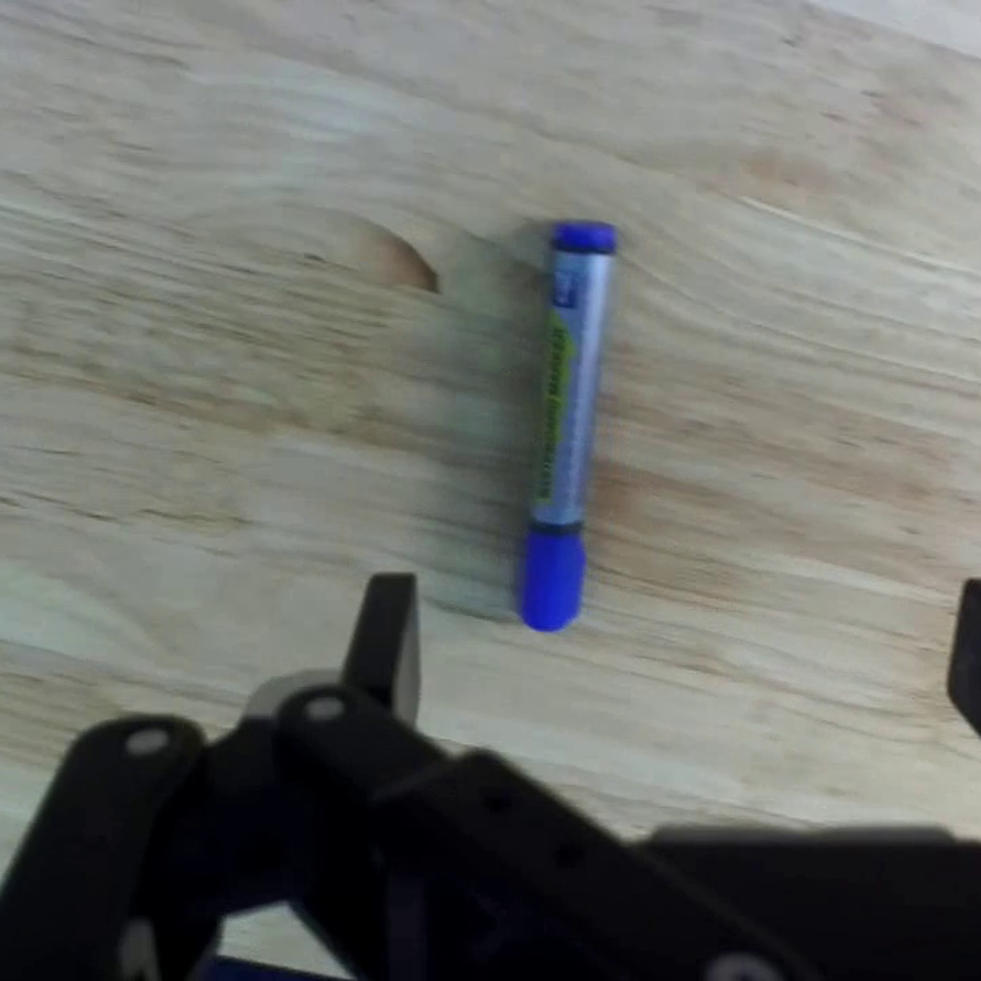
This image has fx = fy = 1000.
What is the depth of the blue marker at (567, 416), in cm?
31.3
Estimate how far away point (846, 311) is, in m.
0.300
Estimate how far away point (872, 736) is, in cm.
35.9
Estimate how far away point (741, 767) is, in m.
0.363
